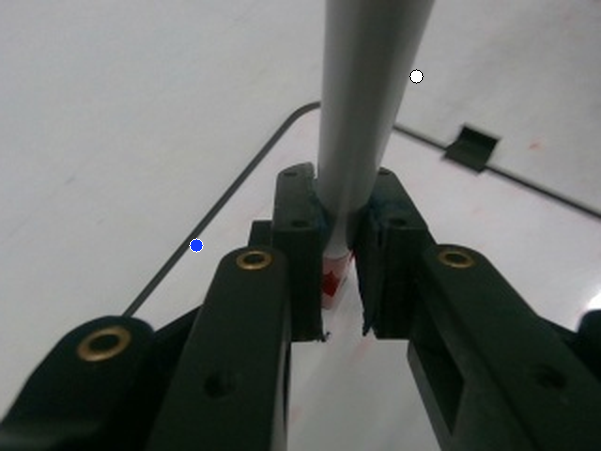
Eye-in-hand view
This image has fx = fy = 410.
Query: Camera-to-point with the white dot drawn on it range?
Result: 18.8 centimetres.
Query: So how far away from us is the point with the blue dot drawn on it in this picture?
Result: 15.5 centimetres.
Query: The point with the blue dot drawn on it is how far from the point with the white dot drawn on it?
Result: 12.6 centimetres.
